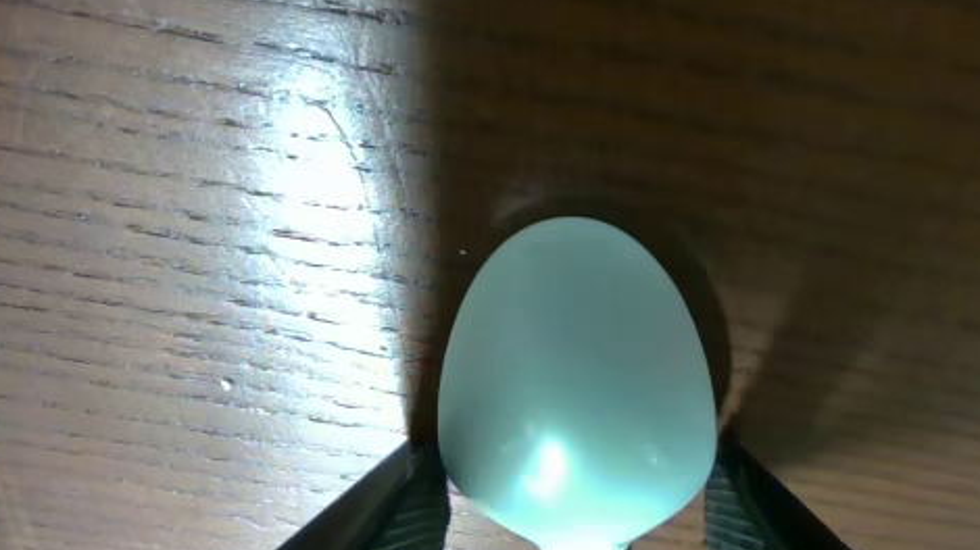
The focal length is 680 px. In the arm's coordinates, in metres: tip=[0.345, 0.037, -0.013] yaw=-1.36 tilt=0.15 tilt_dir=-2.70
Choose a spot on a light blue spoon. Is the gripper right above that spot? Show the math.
Light blue spoon: pixel (576, 388)
Going straight down, the gripper lands at: (565, 495)
Error right in the picture ≈ 0.001 m
Error up in the picture ≈ 0.027 m
Picture right, in the arm's axes = (cos(yaw), sin(yaw)) = (cos(-1.36), sin(-1.36)) = (0.209, -0.978)
Picture up, in the arm's axes = (-sin(yaw), cos(yaw)) = (0.978, 0.209)
Move = error right · picture right + error up · picture up = 0.001 · (0.209, -0.978) + 0.027 · (0.978, 0.209) = (0.027, 0.005) m
Target = tip + move = (0.345, 0.037) + (0.027, 0.005) = (0.372, 0.042) m
Distance to move = √(0.027² + 0.005²) = 0.027 m
Lined up (within 0.02 m)? 0.027 ≥ 0.02, so no
